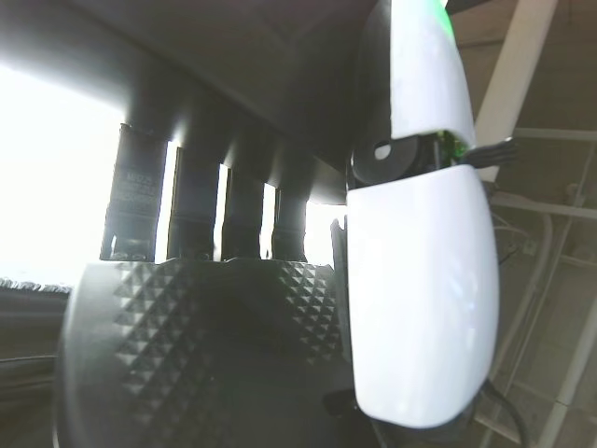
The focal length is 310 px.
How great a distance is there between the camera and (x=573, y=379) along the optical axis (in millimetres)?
1561

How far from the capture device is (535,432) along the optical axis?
67.97 inches
